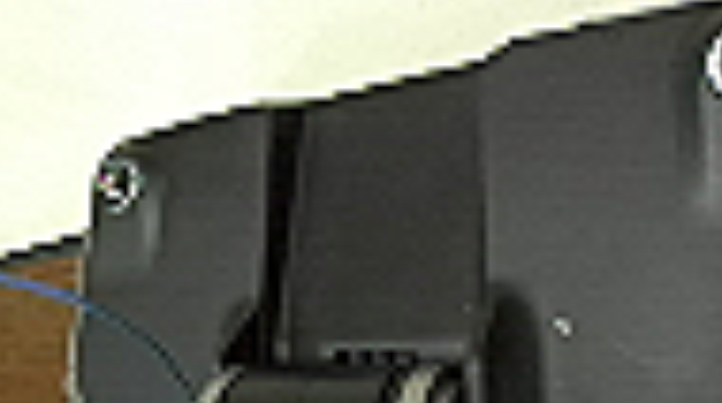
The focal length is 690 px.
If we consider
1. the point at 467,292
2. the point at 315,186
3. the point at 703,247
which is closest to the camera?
the point at 703,247

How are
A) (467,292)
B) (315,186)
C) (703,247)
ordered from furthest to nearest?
(315,186) → (467,292) → (703,247)

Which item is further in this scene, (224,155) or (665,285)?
(224,155)

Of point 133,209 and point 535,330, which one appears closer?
point 535,330

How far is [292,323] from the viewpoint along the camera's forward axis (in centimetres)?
57.3

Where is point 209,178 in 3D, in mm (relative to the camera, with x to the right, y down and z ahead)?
(-139, -20, 626)

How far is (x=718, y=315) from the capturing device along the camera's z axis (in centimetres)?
41.2

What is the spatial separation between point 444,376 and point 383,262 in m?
0.160

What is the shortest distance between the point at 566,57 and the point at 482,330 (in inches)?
7.82

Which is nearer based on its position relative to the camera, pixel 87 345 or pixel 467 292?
pixel 467 292

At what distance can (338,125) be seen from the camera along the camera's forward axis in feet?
2.056

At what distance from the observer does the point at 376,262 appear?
0.556 m

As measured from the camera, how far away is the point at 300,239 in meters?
0.601

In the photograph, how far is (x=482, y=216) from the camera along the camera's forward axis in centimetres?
51.9

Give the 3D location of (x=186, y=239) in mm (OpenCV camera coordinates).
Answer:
(-159, 35, 620)

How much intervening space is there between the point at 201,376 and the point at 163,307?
8.2cm

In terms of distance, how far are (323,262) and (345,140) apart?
4.44 inches

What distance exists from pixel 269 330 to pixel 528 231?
0.230m

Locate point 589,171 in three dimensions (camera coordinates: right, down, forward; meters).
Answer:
(0.149, -0.019, 0.462)

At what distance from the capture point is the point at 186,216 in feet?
2.058

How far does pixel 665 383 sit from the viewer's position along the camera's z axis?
412mm

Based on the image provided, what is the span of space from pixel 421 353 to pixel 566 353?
11.0cm

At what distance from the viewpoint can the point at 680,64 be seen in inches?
17.81
